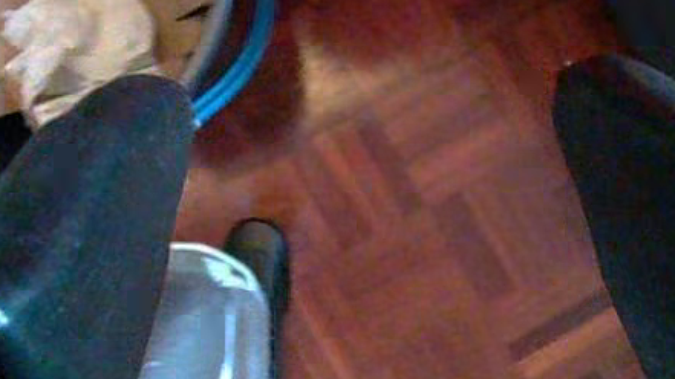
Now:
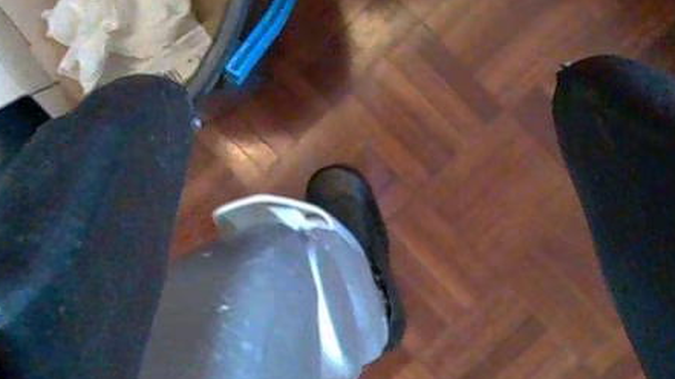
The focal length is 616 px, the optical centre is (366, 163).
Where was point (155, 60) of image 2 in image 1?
hidden
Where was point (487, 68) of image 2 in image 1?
[418, 163]
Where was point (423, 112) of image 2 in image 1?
[349, 189]
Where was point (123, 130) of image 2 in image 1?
on the gripper
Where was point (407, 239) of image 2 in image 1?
[305, 305]
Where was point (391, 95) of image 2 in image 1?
[323, 166]
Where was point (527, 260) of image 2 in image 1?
[413, 351]
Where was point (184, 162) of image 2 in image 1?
on the gripper
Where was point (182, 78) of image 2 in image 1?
hidden
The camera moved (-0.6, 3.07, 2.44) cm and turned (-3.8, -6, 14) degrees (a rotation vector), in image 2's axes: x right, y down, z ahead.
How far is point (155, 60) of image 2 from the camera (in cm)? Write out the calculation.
In image 1: hidden, so can't triangulate
Depth ≈ 47.3 cm
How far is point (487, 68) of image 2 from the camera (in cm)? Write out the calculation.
In image 1: (418, 163)
Lens distortion: small
With the camera's turn undone = (418, 163) rotated by (3.8, 6, -14) degrees = (477, 101)
Disparity in y = 101 - 68 = 33 px
Pixels from centre = 101 - 163 = -62 px
Depth = (focal length × move down - pixels from centre × move ahead) / disparity = (616 × 3.07 - (-62) × 2.44) / 33 = (1891.12 - (-151.28)) / 33 = 2042.4 / 33 = 61.9 cm
